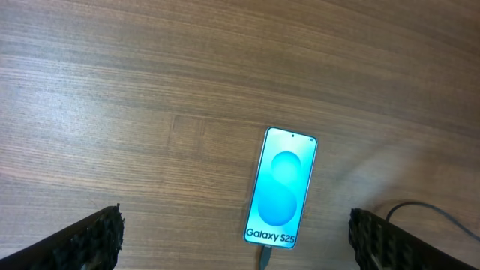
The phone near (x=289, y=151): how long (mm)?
146

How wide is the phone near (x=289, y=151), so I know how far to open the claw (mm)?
69

